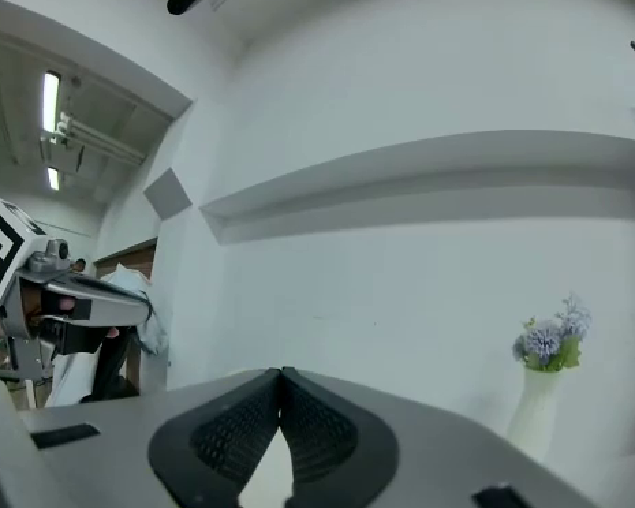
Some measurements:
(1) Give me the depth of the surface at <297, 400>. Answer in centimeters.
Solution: 8.8 cm
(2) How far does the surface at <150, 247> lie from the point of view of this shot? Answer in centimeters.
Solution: 147.4 cm
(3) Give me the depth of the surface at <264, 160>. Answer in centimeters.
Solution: 72.6 cm
